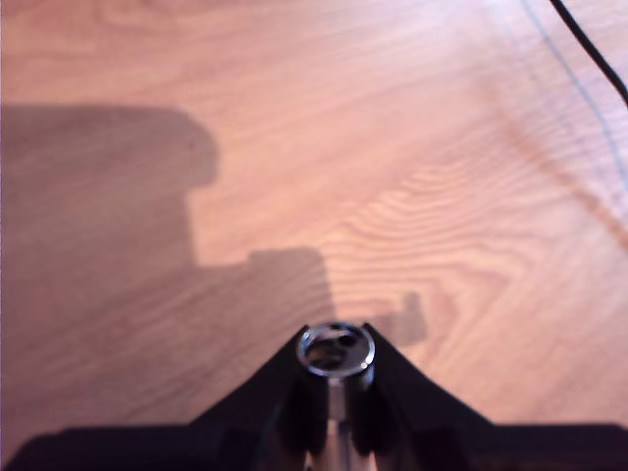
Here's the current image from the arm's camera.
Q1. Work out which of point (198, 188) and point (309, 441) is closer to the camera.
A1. Point (309, 441)

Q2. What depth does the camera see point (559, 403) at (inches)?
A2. ~7.9 in

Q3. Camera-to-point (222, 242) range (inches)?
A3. ~6.8 in

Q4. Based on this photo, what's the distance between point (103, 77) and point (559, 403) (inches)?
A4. ~9.3 in

